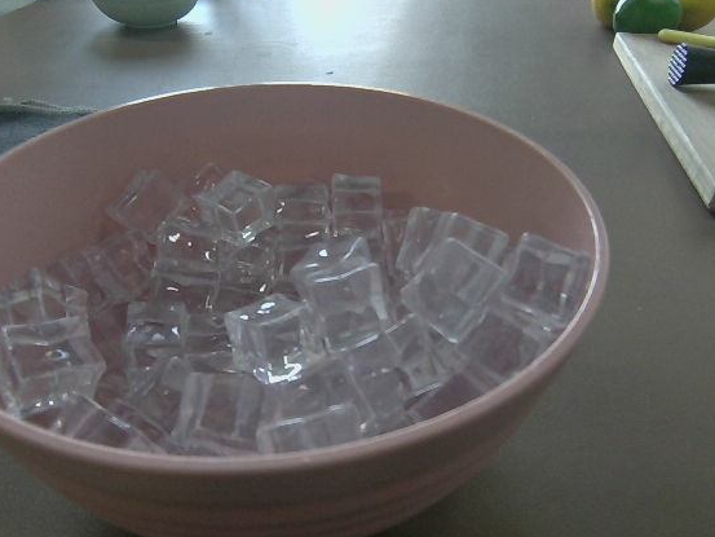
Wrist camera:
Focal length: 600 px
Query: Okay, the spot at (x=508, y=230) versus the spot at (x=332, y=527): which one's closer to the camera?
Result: The spot at (x=332, y=527)
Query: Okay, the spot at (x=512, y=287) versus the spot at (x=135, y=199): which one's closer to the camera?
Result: The spot at (x=512, y=287)
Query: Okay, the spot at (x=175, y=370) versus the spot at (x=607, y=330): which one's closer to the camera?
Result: The spot at (x=175, y=370)
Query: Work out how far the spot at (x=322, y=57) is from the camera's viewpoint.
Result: 598 mm
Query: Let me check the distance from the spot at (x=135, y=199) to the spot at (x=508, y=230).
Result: 149 mm
